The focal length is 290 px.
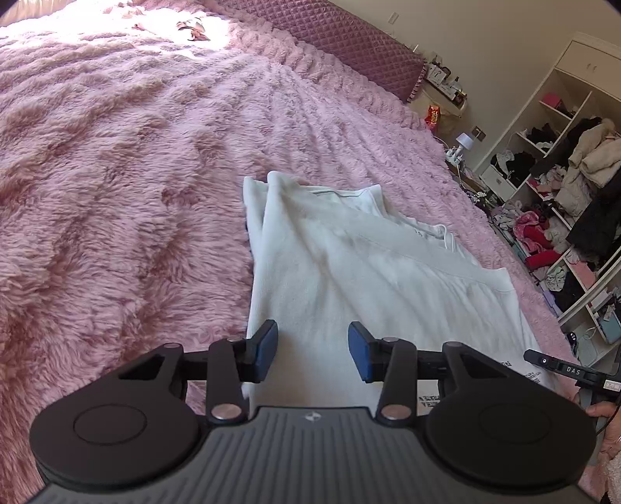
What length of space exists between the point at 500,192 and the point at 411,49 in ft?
4.941

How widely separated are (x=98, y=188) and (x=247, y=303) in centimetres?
13.9

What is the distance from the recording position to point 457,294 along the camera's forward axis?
305 mm

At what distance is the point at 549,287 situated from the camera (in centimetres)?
156.2

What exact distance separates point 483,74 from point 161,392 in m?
2.735

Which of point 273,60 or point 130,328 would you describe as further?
point 273,60

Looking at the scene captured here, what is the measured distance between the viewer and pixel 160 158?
220mm

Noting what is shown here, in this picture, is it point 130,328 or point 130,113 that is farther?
point 130,113

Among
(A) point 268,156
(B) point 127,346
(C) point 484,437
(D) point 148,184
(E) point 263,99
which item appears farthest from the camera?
(E) point 263,99

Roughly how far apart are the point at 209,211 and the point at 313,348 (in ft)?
0.423

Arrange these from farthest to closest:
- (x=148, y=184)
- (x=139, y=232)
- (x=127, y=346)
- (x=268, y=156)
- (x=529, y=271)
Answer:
(x=529, y=271) > (x=268, y=156) > (x=148, y=184) > (x=139, y=232) > (x=127, y=346)

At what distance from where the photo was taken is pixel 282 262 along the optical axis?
0.197m

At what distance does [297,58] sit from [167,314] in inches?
55.03

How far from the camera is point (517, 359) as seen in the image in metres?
0.305

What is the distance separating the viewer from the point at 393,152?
732 mm

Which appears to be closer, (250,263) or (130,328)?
(130,328)

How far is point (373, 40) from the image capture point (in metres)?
1.437

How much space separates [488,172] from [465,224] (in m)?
2.322

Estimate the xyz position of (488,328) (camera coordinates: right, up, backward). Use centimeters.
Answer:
(21.7, -8.7, -30.1)

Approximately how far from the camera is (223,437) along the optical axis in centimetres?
5.0

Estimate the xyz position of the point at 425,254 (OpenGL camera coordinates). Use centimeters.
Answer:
(14.0, 0.4, -33.9)

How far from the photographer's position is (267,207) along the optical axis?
0.237m

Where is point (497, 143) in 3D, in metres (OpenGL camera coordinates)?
(1.791, 1.109, -2.207)
